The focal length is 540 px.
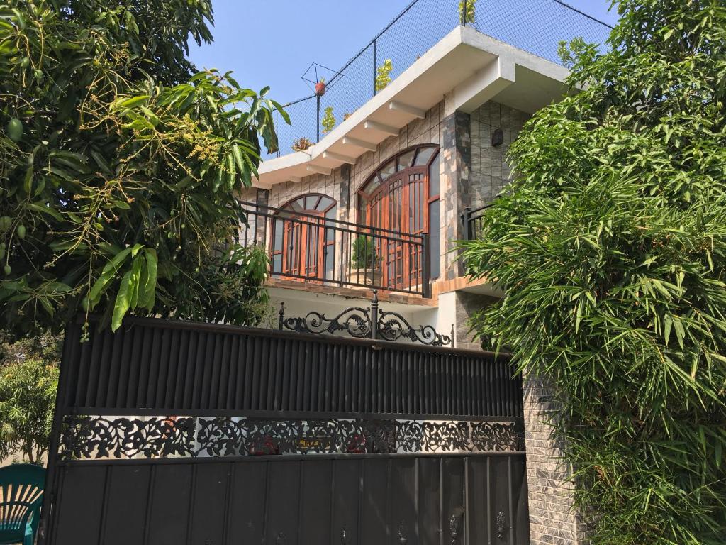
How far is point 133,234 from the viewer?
336cm

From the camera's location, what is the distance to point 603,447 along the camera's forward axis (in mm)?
4273

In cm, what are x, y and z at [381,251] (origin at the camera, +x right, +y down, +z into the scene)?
(28, -31, 810)

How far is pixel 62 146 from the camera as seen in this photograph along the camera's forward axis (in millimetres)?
3230

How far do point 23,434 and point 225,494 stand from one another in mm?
4349

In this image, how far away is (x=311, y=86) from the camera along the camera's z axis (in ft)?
36.4

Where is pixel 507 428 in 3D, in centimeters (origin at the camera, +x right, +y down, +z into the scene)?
(138, 148, 512)

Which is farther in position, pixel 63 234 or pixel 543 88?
pixel 543 88

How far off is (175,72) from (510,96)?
504cm

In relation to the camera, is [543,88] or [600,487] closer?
[600,487]

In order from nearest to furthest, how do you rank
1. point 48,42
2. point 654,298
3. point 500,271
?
point 48,42 → point 654,298 → point 500,271

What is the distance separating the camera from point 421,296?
7059 mm

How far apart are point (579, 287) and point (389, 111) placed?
5058 mm

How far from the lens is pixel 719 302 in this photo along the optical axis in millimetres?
3795

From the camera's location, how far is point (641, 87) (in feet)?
16.6

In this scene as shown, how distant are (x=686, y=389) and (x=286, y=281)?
13.5 ft

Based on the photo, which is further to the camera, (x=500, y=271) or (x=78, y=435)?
(x=500, y=271)

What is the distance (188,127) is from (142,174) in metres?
0.41

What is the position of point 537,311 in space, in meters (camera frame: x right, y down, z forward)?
(1.35, 0.30, 4.18)

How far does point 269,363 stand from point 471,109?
5155 mm

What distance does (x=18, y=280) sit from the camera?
2967 mm

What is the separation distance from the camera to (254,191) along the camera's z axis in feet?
39.0

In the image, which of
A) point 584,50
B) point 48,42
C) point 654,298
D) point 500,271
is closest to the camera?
point 48,42
